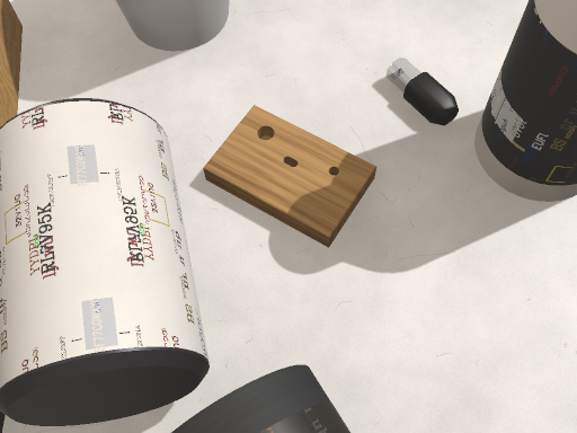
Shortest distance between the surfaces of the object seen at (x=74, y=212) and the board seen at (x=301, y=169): 1.8 cm
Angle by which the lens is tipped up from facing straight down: 28 degrees
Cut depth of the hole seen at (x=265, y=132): 0.8 cm
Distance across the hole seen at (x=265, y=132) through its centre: 0.8 cm
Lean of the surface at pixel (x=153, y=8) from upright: 8 degrees
